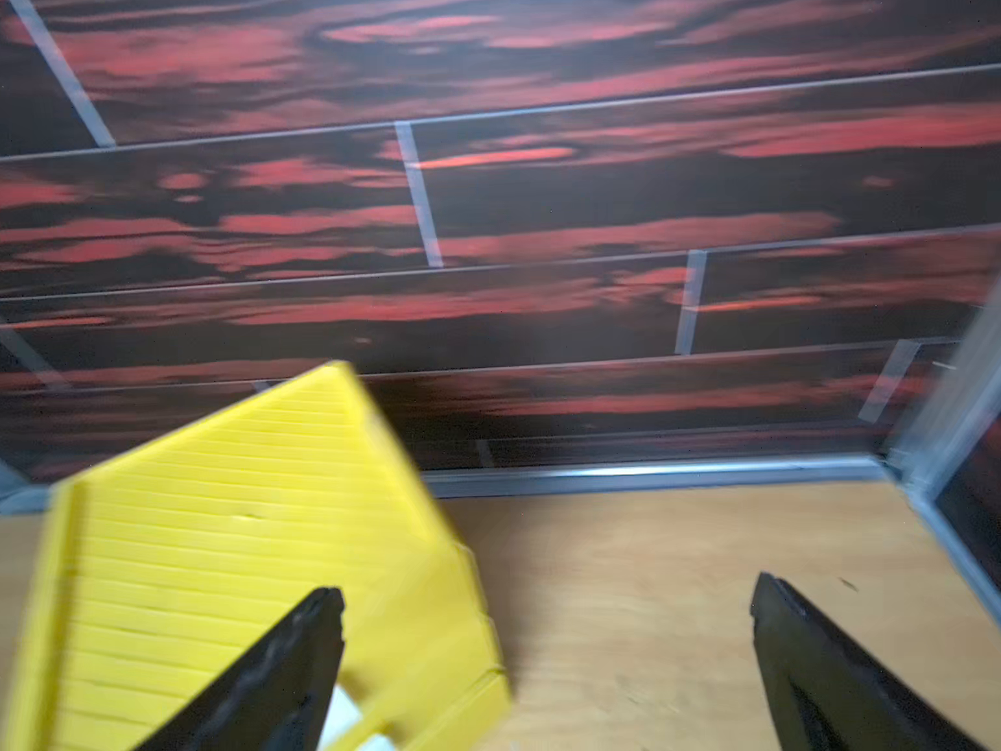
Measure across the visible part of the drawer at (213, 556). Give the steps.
Physical size ≈ 24.1 cm
Opposite edges: (37, 556), (472, 556)
Size in pixels = 472 - 37 = 435 px
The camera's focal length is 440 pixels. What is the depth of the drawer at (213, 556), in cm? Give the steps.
Depth = focal length × physical size / size in pixels = 440 × 24.1 / 435 = 24.4 cm
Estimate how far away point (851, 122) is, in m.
0.302
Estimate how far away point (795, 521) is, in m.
0.458
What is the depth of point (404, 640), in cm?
23.4
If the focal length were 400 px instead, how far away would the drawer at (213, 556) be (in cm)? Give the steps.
Depth = focal length × physical size / size in pixels = 400 × 24.1 / 435 = 22.2 cm
